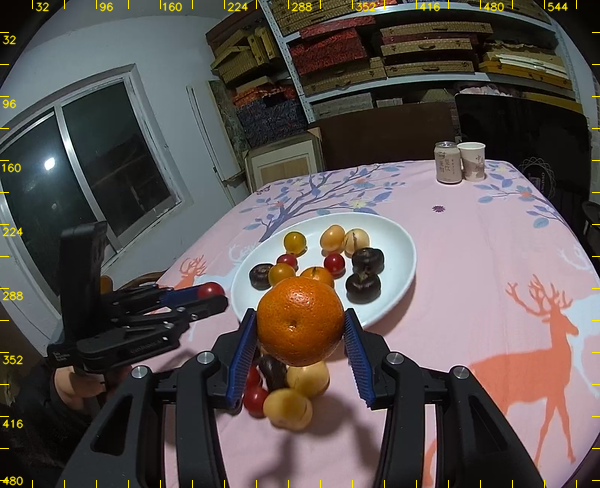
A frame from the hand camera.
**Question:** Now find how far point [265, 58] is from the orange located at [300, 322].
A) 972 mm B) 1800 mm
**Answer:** B

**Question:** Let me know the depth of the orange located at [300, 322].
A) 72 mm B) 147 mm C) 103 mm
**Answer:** C

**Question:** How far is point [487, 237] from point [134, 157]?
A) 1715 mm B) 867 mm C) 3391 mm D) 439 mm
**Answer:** A

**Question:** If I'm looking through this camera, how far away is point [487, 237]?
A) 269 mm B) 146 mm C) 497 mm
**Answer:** A

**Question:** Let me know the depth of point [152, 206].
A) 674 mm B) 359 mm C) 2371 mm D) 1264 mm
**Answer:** D

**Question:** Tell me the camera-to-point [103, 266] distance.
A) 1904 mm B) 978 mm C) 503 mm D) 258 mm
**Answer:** B

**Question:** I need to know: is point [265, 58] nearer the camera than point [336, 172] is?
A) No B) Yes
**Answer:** A

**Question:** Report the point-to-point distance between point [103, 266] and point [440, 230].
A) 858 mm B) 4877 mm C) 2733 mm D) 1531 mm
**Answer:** D

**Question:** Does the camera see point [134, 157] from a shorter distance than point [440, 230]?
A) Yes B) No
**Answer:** B

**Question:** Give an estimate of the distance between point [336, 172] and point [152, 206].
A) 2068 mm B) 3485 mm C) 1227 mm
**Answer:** C

